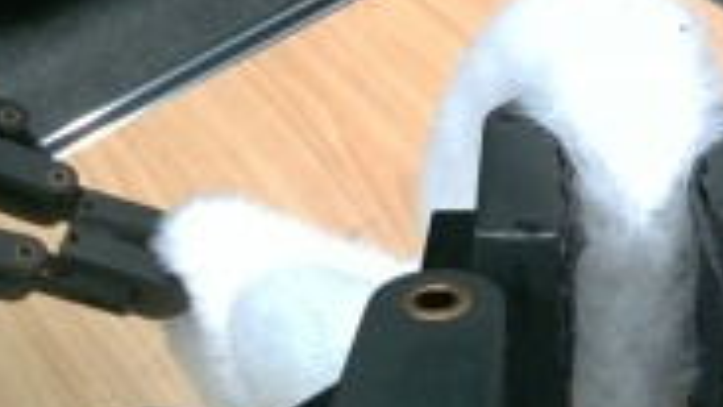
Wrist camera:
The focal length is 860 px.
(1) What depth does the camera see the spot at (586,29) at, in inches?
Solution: 4.7 in, roughly.
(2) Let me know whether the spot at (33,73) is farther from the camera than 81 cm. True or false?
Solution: True
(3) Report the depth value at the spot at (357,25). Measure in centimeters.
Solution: Approximately 53.6 cm.
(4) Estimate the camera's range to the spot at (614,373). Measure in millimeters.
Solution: It's roughly 93 mm from the lens.
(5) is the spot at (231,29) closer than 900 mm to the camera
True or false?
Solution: False
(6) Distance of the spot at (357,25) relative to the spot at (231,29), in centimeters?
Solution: It's about 98.9 cm.
